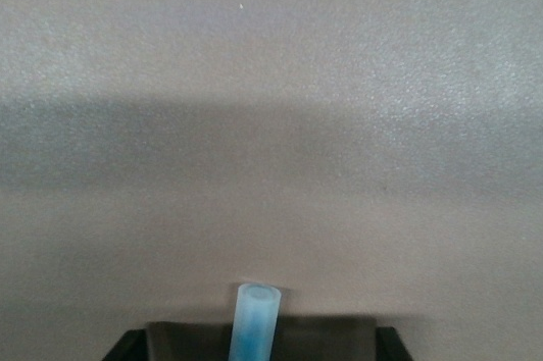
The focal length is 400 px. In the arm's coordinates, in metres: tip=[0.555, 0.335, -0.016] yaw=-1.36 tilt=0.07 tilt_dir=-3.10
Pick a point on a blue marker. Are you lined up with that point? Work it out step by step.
Blue marker: at (250, 354)
Going straight down, the gripper lands at: (262, 336)
Gap right in the image ≈ -0.003 m
Gap up in the image ≈ 0.007 m (measured in the arm's xy plane; from this camera angle, the point appears below the landing spot)
Image right, in the arm's axes = (cos(yaw), sin(yaw)) = (cos(-1.36), sin(-1.36)) = (0.209, -0.978)
Image up, in the arm's axes = (-sin(yaw), cos(yaw)) = (0.978, 0.209)
Move = gap right · image right + gap up · image up = -0.003 · (0.209, -0.978) + 0.007 · (0.978, 0.209) = (0.006, 0.004) m
Goal = tip + move = (0.555, 0.335) + (0.006, 0.004) = (0.561, 0.339) m
Length of the move = √(0.006² + 0.004²) = 0.007 m
Lined up (within 0.02 m)? 0.007 < 0.02, so yes
